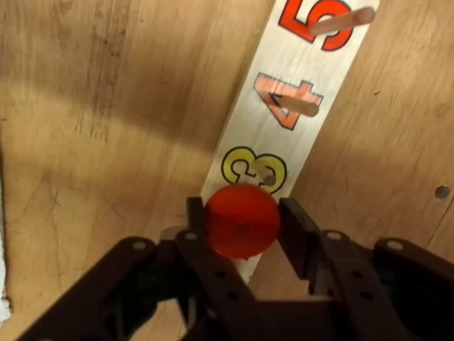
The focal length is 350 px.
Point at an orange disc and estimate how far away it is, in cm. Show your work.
Pixel: (243, 220)
Opposite edges: (241, 183), (244, 259)
Span in pixels = sqrt((244 - 241)^2 + (259 - 183)^2) = 76 px
Actual span ≈ 3.6 cm
Distance from the camera = focal length * actual span / span in pixels = 350 * 3.6 / 76 = 16.6 cm
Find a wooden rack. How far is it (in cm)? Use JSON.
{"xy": [253, 135], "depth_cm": 21.5}
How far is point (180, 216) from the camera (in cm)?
23.7
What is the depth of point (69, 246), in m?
0.24
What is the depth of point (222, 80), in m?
0.21
